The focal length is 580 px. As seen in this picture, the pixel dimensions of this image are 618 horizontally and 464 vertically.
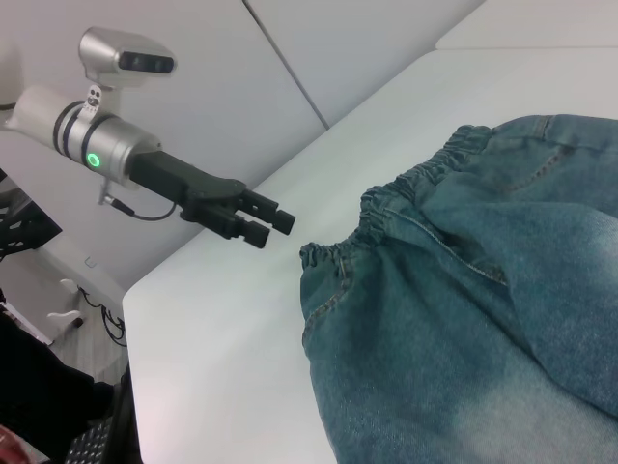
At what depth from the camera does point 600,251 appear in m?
0.337

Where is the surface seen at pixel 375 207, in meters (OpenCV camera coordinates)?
(0.052, -0.023, 0.502)

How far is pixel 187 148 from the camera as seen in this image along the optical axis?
0.806 meters

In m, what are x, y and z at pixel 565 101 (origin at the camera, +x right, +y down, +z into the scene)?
(0.232, -0.122, 0.548)

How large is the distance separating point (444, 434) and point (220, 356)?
27.0 cm

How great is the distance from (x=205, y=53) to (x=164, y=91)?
0.072 m

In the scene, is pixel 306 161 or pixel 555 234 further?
pixel 306 161

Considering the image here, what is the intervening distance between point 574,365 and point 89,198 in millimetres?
659

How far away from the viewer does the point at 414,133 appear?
2.257 feet

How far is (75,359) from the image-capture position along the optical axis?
2.574 meters

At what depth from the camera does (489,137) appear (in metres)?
0.490

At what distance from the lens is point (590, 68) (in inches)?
22.42

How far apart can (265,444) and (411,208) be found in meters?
0.215

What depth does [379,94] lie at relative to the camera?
869 mm

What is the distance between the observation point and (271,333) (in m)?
0.537

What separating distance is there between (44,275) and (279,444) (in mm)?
2709

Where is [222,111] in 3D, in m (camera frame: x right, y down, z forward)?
(-0.127, -0.167, 0.804)

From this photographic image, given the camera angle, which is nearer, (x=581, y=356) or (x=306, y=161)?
(x=581, y=356)

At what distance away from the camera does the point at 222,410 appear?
1.630 feet

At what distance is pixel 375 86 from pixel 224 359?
50.2 cm

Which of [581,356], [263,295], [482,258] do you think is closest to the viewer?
[581,356]

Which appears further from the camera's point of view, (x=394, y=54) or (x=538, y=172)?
(x=394, y=54)

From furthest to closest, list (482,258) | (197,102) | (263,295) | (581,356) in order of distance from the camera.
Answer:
(197,102) → (263,295) → (482,258) → (581,356)
